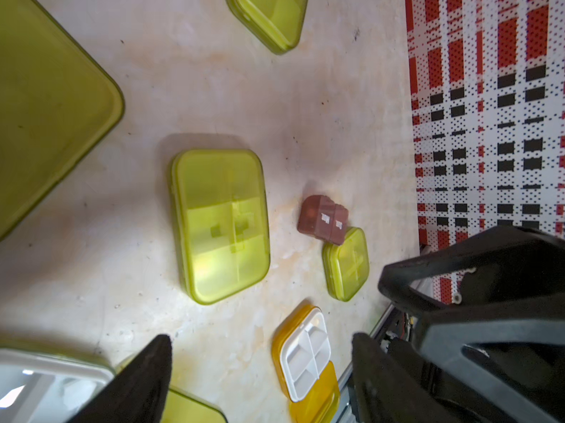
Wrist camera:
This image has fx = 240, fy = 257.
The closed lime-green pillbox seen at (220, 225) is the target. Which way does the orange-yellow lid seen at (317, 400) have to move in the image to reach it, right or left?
Left

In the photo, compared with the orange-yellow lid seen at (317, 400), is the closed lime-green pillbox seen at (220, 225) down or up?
Up

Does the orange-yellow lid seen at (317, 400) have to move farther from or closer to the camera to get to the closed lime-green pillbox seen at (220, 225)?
Closer

